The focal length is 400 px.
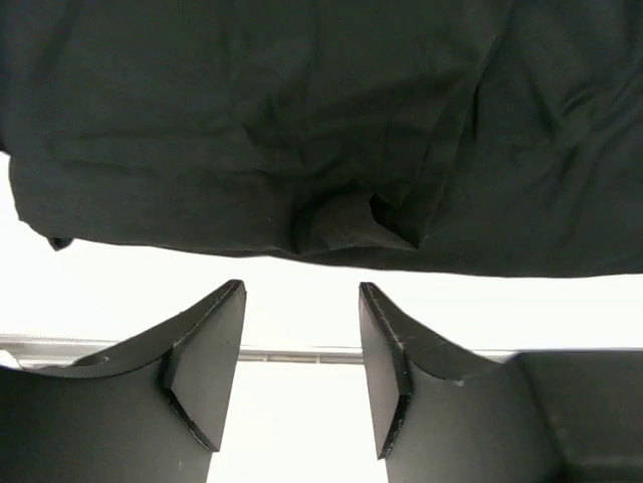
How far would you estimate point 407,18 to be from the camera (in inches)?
7.47

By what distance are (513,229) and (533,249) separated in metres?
0.023

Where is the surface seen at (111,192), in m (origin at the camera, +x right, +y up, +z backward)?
(-0.132, 0.034, -0.255)

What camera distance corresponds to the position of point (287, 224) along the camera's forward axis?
26.6 centimetres

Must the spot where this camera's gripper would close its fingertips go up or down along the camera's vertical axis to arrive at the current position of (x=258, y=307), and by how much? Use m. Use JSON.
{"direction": "down", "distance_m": 0.039}

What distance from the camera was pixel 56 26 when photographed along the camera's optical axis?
0.694 ft

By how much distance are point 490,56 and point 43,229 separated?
0.987 ft

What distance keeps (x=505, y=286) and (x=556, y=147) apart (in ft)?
0.435

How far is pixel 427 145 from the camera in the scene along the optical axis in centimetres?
22.8

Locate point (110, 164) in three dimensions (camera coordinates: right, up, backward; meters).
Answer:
(-0.129, 0.051, -0.249)

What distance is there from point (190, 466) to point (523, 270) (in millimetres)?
260

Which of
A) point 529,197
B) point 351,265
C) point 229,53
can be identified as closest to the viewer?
point 229,53

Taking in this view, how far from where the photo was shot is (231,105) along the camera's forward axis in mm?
223

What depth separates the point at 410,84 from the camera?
20.6cm

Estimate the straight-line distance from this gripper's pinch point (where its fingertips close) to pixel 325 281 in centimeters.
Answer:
18.3

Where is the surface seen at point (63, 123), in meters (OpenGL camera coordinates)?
(-0.153, 0.074, -0.238)

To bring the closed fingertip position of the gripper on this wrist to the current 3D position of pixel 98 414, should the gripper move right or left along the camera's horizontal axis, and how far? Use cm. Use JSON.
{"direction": "left", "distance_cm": 2.4}

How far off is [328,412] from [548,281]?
0.818 ft

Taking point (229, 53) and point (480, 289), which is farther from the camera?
point (480, 289)

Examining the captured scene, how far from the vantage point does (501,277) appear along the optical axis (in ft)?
0.928

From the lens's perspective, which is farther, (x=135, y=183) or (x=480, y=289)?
(x=480, y=289)

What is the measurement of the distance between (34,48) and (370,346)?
9.69 inches

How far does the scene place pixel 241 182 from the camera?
0.254 meters

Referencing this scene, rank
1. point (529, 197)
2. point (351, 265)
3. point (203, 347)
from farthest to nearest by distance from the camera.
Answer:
point (351, 265), point (529, 197), point (203, 347)

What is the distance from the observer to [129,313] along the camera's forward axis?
0.368 meters

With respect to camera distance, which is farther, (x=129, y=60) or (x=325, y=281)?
(x=325, y=281)

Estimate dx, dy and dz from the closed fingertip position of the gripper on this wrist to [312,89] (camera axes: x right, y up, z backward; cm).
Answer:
(0.5, 10.1, -6.2)
